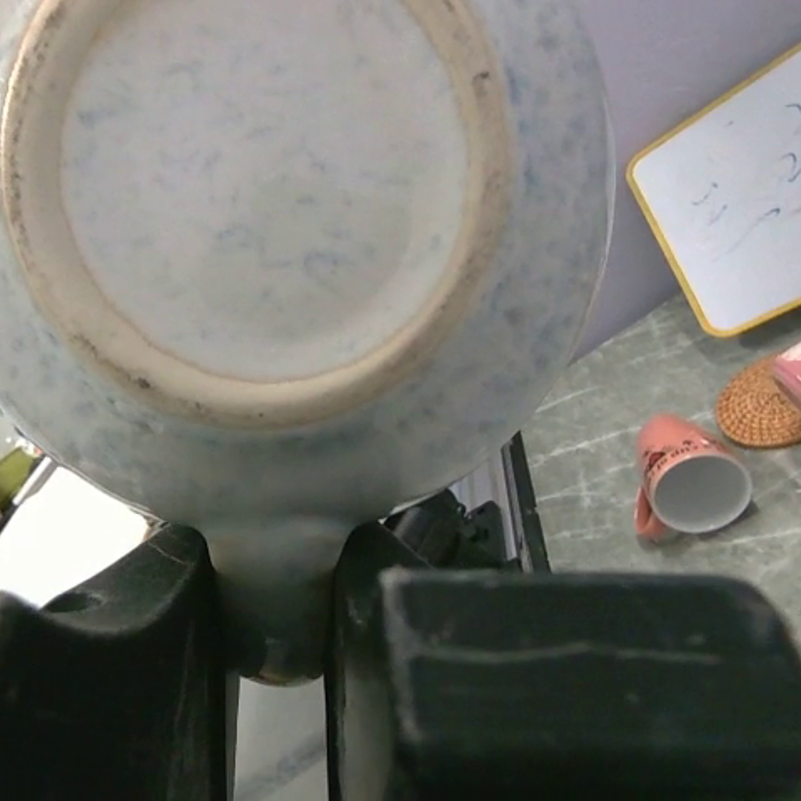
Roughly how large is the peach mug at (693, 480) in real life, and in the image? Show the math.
Actual size ≈ 8.1 cm
Edge pixels: (692, 533), (696, 426)
Size in pixels = √((696 − 692)² + (533 − 426)²) = 107 px
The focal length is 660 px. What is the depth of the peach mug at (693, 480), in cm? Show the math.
Depth = focal length × actual size ÷ size in pixels = 660 × 8.1 ÷ 107 = 50.0 cm
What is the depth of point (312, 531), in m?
0.096
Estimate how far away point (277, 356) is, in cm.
8.0
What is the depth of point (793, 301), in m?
0.541
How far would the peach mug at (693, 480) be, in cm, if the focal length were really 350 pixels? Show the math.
Depth = focal length × actual size ÷ size in pixels = 350 × 8.1 ÷ 107 = 26.5 cm
